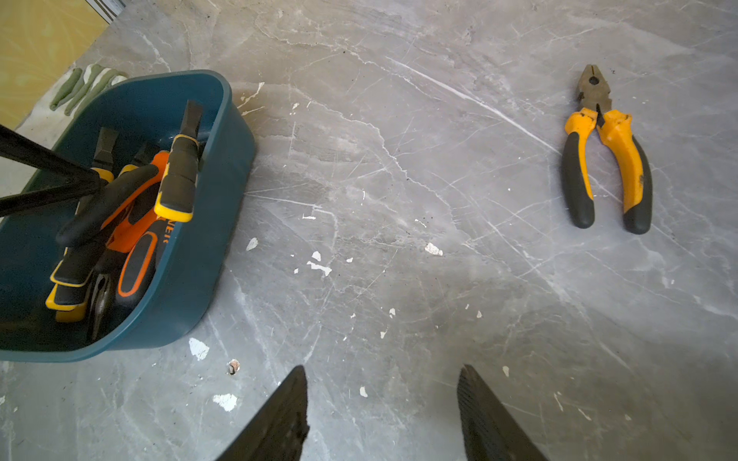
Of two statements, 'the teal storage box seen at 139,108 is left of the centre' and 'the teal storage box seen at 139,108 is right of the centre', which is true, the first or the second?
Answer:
The first
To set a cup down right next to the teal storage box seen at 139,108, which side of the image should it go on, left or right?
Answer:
Left
